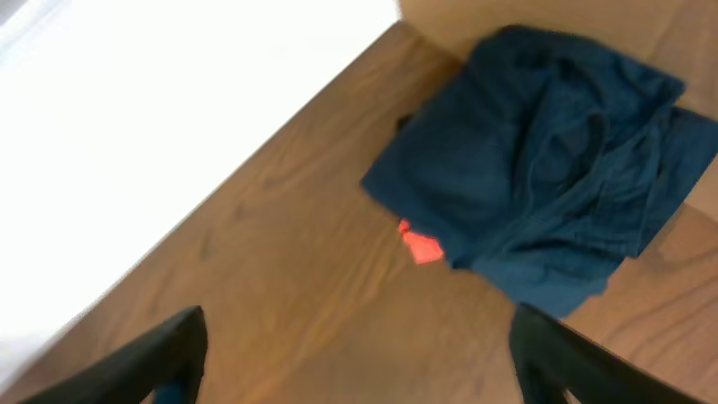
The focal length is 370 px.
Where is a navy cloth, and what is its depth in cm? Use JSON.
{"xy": [540, 168], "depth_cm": 38.4}
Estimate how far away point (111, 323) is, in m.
0.653
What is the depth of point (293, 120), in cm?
68.6
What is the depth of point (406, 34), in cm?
67.5
